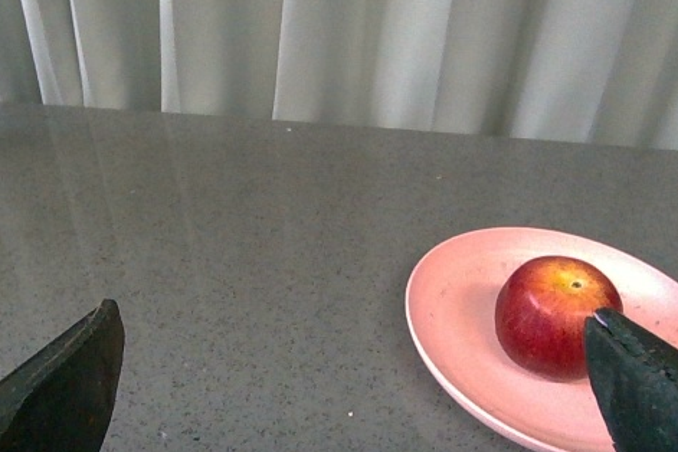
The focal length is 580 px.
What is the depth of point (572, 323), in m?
0.350
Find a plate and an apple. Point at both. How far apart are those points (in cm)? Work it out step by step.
Plate: pixel (487, 393), depth ≈ 37.6 cm
Apple: pixel (547, 297), depth ≈ 36.2 cm
Difference in the image plane ≈ 7.4 cm
Depth difference = 37.6 - 36.2 = 1.4 cm
Total distance = √(difference in the image plane² + depth difference²) = √(7.4² + 1.4²) = 7.5 cm
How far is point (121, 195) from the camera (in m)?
0.600
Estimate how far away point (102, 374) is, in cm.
9.2
